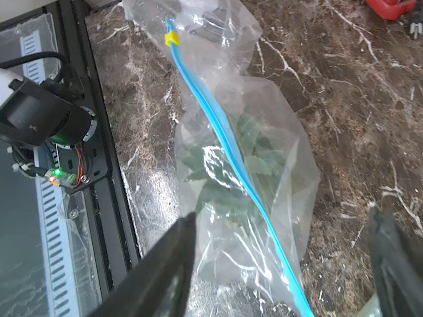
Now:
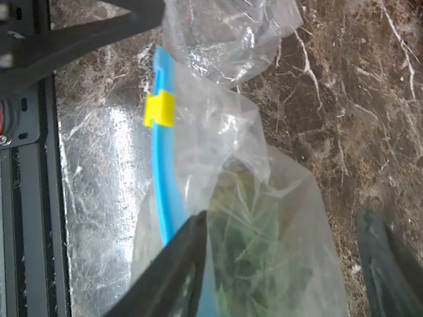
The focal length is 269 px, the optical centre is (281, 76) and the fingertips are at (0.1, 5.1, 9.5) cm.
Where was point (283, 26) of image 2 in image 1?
[243, 27]
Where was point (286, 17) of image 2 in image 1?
[245, 22]
